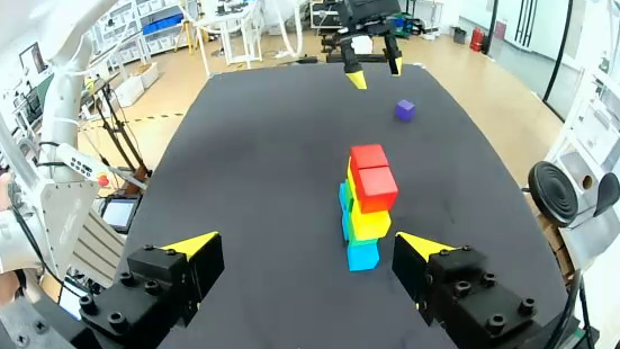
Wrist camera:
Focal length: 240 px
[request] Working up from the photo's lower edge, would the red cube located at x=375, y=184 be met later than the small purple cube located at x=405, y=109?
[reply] no
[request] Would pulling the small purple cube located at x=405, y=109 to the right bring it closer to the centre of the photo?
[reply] no
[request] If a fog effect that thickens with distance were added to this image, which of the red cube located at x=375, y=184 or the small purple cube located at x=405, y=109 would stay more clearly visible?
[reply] the red cube
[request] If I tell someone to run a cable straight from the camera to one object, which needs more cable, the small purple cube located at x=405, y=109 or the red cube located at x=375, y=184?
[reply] the small purple cube
